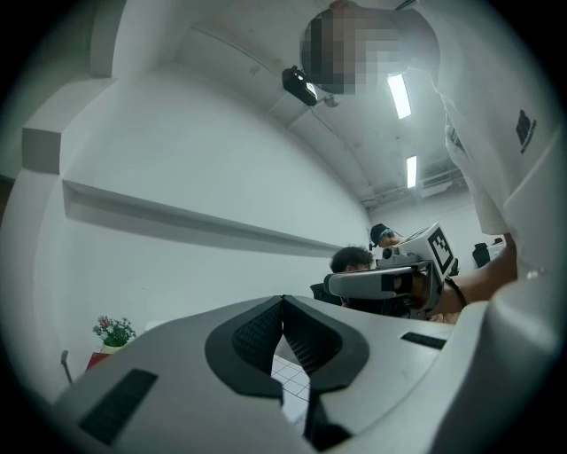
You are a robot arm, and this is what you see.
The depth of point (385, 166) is 265.2 centimetres.
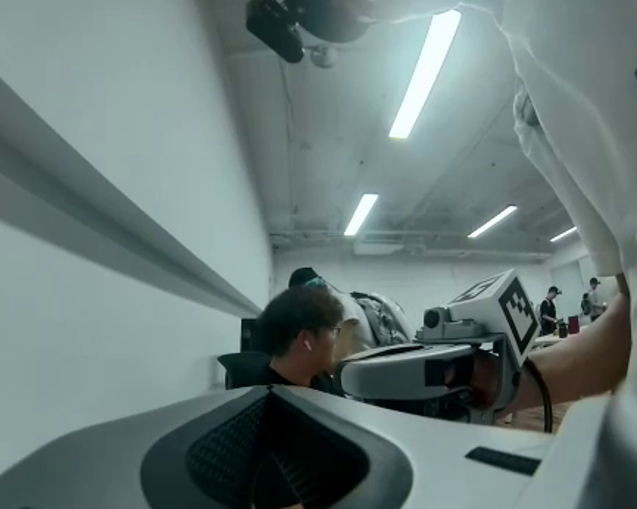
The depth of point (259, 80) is 176.1 centimetres.
